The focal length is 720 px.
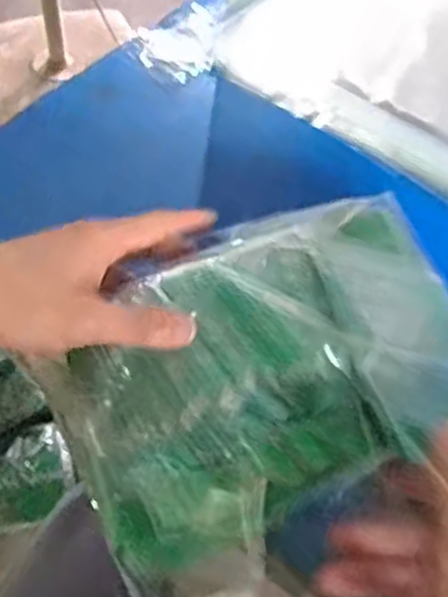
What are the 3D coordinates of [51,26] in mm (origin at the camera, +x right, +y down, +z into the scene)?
(-358, -564, 1437)

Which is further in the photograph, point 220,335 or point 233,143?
point 233,143

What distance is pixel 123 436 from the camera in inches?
15.69

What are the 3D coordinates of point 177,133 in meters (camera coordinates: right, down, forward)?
(-0.039, -0.137, 0.590)

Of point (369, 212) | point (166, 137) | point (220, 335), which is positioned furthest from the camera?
point (166, 137)

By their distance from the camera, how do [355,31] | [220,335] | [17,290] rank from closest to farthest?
1. [17,290]
2. [220,335]
3. [355,31]

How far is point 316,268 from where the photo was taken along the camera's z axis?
440mm

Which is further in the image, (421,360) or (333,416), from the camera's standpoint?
(421,360)

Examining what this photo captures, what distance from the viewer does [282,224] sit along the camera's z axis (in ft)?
1.558

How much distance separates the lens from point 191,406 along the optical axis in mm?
399

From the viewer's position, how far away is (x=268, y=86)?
24.33 inches

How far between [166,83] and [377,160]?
18.9cm

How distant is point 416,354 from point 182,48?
350 mm

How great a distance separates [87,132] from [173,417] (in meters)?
0.272

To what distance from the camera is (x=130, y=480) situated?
38.9cm

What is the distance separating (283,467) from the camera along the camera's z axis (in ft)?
1.229

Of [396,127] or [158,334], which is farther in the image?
[396,127]

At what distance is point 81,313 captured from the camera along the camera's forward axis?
0.380 m

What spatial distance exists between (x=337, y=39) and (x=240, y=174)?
0.184 m

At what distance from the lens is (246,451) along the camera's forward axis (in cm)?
38.1

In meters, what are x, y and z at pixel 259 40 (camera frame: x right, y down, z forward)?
(0.033, -0.236, 0.639)

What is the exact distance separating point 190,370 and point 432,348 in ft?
0.487

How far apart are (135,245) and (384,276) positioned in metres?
0.168
